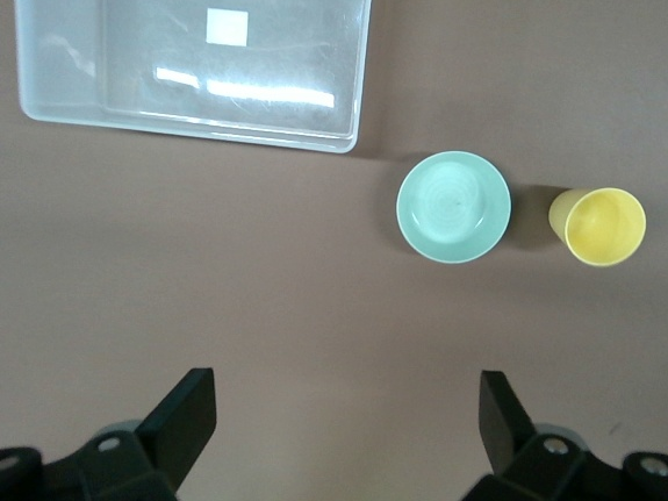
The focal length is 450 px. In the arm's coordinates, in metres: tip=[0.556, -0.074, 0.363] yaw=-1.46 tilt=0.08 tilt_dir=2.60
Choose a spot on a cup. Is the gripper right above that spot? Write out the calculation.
Cup: at (600, 222)
Where the gripper would land: (381, 232)
Gap right in the picture ≈ 0.242 m
Gap up in the picture ≈ 0.011 m
Picture right, in the arm's axes = (cos(yaw), sin(yaw)) = (cos(-1.46), sin(-1.46)) = (0.111, -0.994)
Picture up, in the arm's axes = (-sin(yaw), cos(yaw)) = (0.994, 0.111)
Move = gap right × picture right + gap up × picture up = 0.242 × (0.111, -0.994) + 0.011 × (0.994, 0.111) = (0.038, -0.239) m
Target = tip + move = (0.556, -0.074) + (0.038, -0.239) = (0.594, -0.313) m
Length of the move = √(0.038² + (-0.239)²) = 0.242 m
Lined up (within 0.02 m)? 0.242 ≥ 0.02, so no
